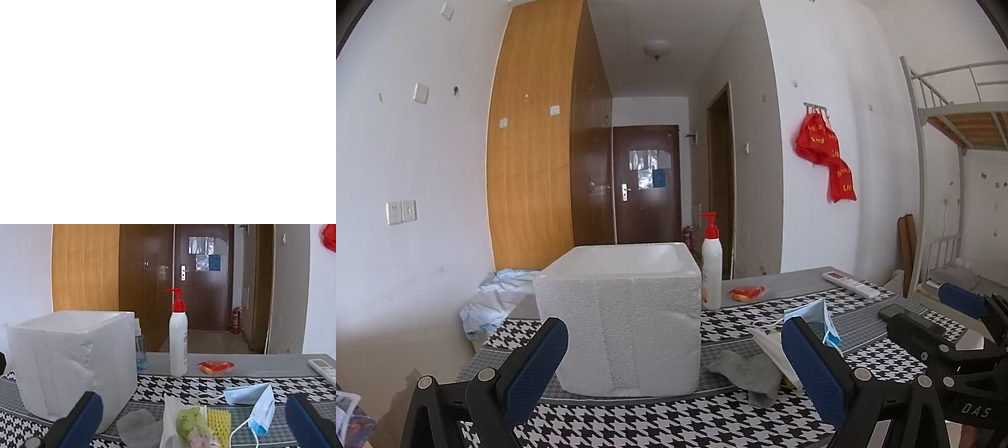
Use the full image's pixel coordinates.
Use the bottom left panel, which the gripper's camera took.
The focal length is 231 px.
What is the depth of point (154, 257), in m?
2.525
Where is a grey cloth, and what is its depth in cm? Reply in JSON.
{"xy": [139, 432], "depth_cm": 29.4}
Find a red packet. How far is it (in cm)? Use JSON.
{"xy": [216, 366], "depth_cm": 53.6}
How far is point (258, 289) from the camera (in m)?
2.838
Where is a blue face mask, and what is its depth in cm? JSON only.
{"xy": [264, 404], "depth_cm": 35.1}
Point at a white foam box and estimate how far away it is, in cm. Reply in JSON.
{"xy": [73, 366], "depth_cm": 27.8}
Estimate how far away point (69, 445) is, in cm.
7.1
